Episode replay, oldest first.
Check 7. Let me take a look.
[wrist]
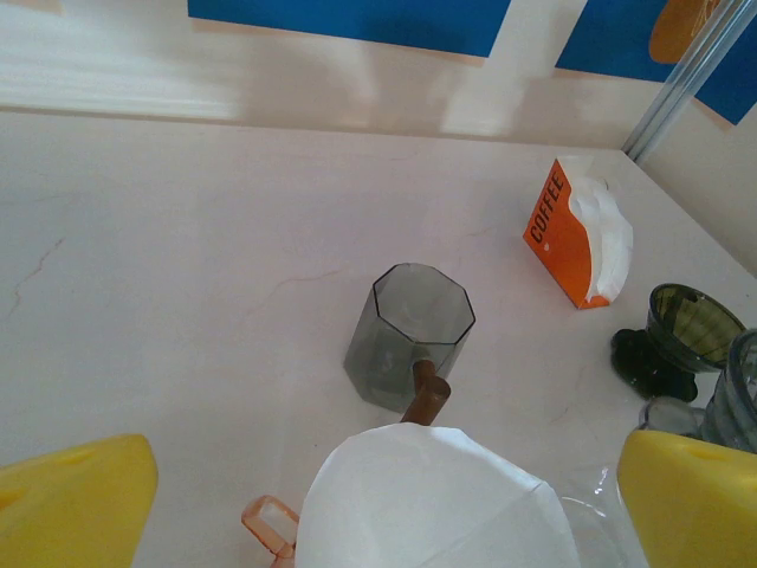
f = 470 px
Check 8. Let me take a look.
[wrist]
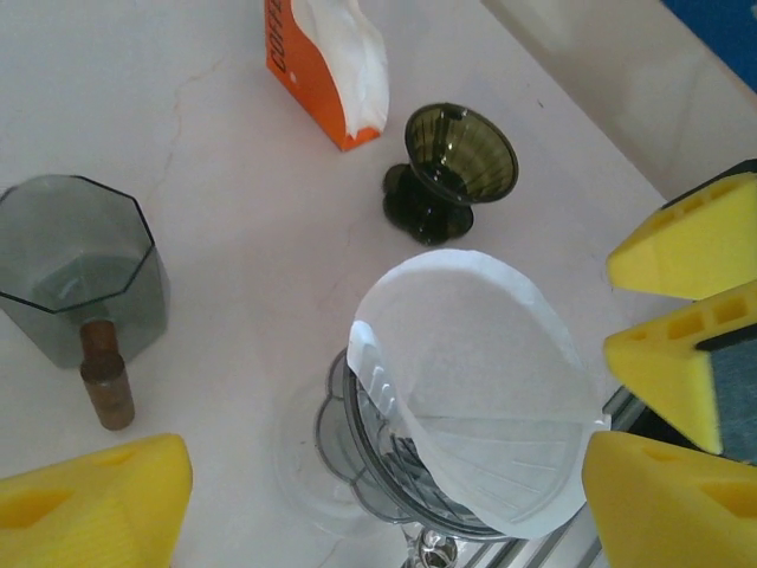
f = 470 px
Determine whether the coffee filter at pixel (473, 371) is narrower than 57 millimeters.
No.

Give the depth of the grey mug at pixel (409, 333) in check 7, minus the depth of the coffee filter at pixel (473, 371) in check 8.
156 millimeters.

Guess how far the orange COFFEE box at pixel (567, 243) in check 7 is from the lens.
About 536 millimeters.

